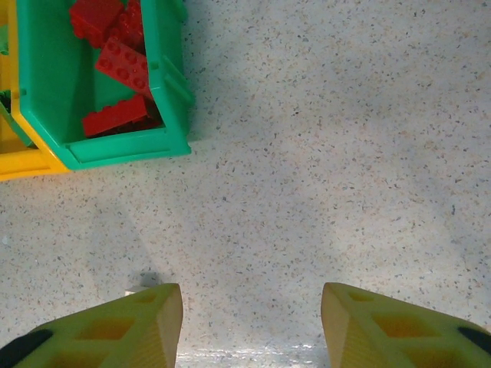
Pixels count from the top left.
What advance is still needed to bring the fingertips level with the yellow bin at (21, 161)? around 191 millimetres
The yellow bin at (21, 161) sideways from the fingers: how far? left by 214 millimetres
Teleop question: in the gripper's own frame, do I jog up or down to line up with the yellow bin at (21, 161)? down
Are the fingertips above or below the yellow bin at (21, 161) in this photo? below
